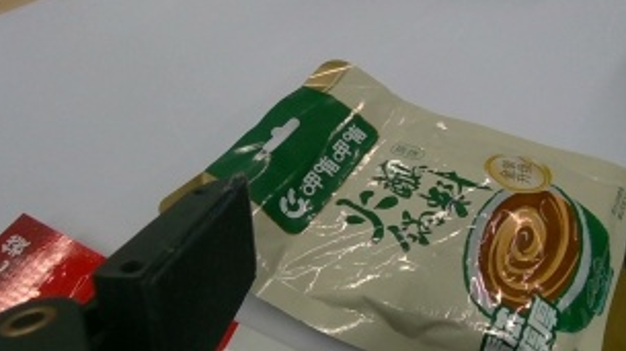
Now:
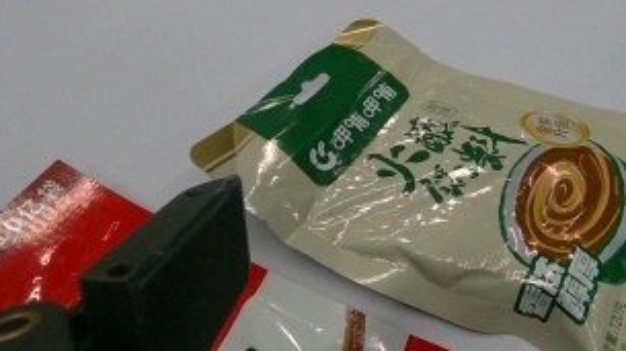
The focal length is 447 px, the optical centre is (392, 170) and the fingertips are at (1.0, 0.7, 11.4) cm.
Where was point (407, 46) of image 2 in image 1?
[377, 86]
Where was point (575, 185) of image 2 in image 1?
[536, 232]
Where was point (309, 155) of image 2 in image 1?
[278, 203]
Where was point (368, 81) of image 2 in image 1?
[338, 123]
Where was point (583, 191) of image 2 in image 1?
[544, 239]
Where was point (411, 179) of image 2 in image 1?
[379, 226]
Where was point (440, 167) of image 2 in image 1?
[407, 213]
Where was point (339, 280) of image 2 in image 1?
[308, 331]
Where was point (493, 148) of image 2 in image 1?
[459, 194]
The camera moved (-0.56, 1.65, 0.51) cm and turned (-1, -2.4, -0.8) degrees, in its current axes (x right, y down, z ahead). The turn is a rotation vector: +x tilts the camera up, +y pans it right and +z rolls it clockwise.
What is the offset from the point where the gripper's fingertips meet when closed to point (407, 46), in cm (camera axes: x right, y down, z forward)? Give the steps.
In image 1: (377, 86)
Lens distortion: small
With the camera's turn undone = (377, 86) rotated by (1, 2.4, 0.8) degrees = (397, 78)
Disparity in y = 78 - 46 = 32 px
Pixels from centre = 78 - 170 = -92 px
Depth = (focal length * move down - pixels from centre * move ahead) / disparity = (447 * 1.65 - (-92) * 0.51) / 32 = (737.55 - (-46.92)) / 32 = 784.47 / 32 = 24.5 cm
Right of the camera = (x - centre x) * depth / focal length = (407 - 392) * 24.5 / 447 = 0.8 cm
Down from the camera = (y - centre y) * depth / focal length = (46 - 170) * 24.5 / 447 = -6.8 cm
Offset = (right, down, depth) - fingertips = (0.8, -6.8, 24.5) - (1.0, 0.7, 11.4) = (-0.2, -7.5, 13.1) cm
Between the fingers? no
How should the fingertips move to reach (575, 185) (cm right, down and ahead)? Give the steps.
In image 1: (536, 232)
Lens distortion: small
With the camera's turn undone = (536, 232) rotated by (1, 2.4, 0.8) degrees = (556, 227)
Disparity in y = 227 - 185 = 42 px
Pixels from centre = 227 - 170 = 57 px
Depth = (focal length * move down - pixels from centre * move ahead) / disparity = (447 * 1.65 - 57 * 0.51) / 42 = (737.55 - 29.07) / 42 = 708.48 / 42 = 16.9 cm
Right of the camera = (x - centre x) * depth / focal length = (575 - 392) * 16.9 / 447 = 6.9 cm
Down from the camera = (y - centre y) * depth / focal length = (185 - 170) * 16.9 / 447 = 0.6 cm
Offset = (right, down, depth) - fingertips = (6.9, 0.6, 16.9) - (1.0, 0.7, 11.4) = (5.9, -0.1, 5.5) cm
Between the fingers? no
